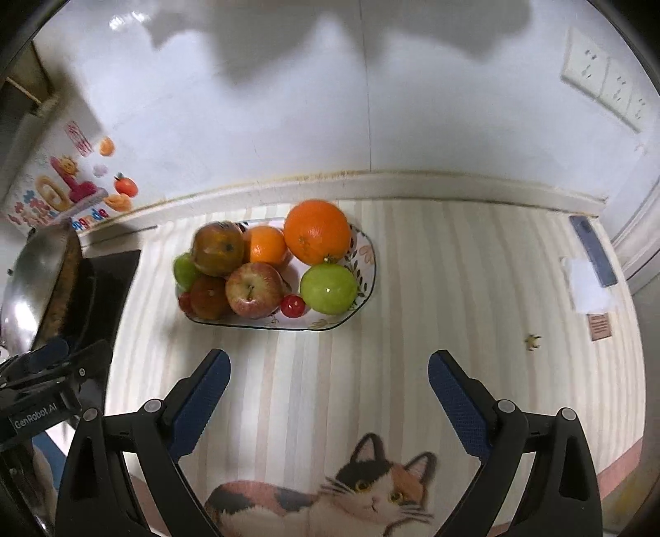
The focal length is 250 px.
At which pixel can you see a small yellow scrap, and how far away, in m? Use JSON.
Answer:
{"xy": [532, 341], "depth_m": 0.246}

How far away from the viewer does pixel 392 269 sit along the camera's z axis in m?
0.324

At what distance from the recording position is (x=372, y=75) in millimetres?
216

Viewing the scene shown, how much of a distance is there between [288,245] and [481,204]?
1.049 ft

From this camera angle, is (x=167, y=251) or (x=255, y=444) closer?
(x=255, y=444)

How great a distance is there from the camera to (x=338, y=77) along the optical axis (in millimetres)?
221

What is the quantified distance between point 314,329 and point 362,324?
0.061 metres

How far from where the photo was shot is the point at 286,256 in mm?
345

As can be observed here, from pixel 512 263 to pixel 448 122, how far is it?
0.217m

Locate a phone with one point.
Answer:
[594, 252]

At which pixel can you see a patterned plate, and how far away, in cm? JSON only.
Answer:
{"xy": [365, 264], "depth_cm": 30.7}

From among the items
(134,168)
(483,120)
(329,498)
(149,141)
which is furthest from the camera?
(134,168)

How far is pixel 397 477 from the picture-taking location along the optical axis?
0.678 feet

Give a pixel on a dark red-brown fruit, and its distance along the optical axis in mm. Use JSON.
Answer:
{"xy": [218, 249], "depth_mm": 253}

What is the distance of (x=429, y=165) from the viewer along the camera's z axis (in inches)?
12.95

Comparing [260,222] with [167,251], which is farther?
[167,251]

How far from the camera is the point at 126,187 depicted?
35.5cm

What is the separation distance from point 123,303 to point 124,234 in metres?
0.210

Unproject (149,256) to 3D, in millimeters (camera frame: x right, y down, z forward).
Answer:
(-342, -47, 402)

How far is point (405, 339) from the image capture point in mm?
279

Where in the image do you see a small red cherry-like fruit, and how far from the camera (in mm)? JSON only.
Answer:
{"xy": [293, 306], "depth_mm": 284}

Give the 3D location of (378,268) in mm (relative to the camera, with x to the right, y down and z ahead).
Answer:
(66, -17, 327)
